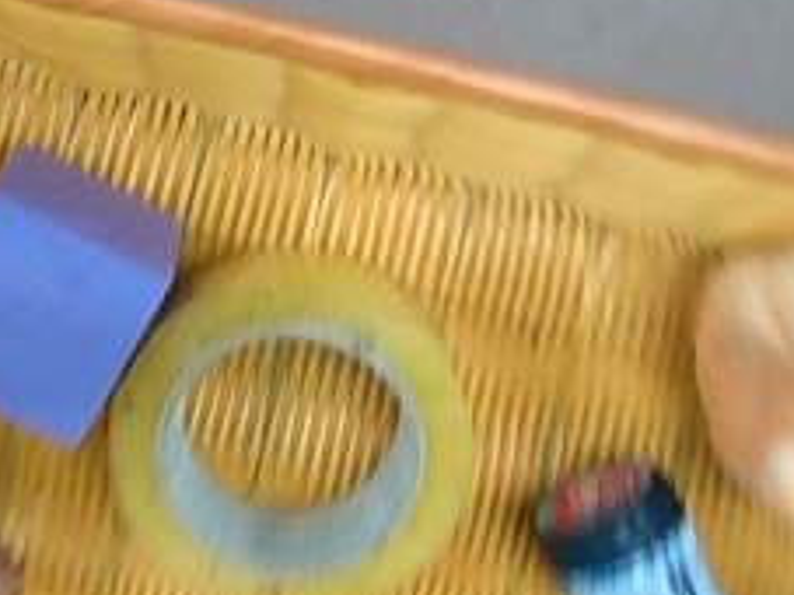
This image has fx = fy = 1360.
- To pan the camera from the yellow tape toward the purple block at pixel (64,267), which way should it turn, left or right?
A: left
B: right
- A
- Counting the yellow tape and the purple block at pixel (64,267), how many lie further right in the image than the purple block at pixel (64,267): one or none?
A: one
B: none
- A
